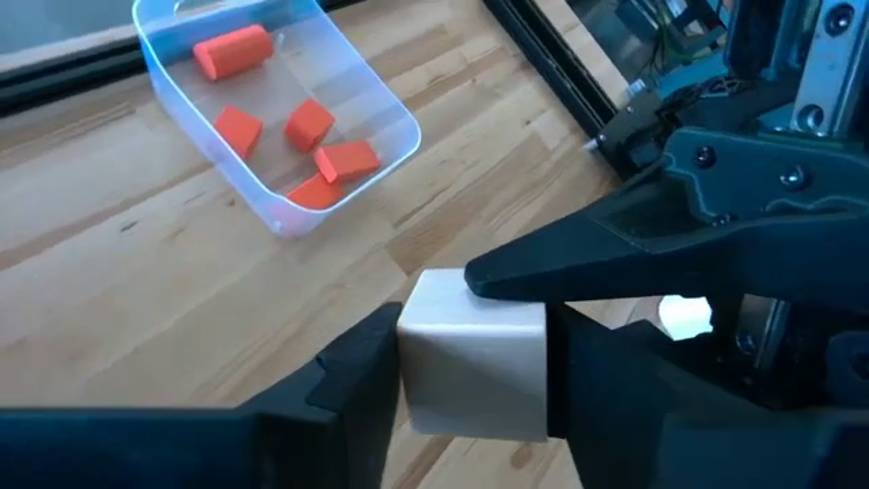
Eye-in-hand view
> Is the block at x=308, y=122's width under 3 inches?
Yes.
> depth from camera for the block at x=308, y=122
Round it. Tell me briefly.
Measured from the camera, the block at x=308, y=122 is 15 inches away.
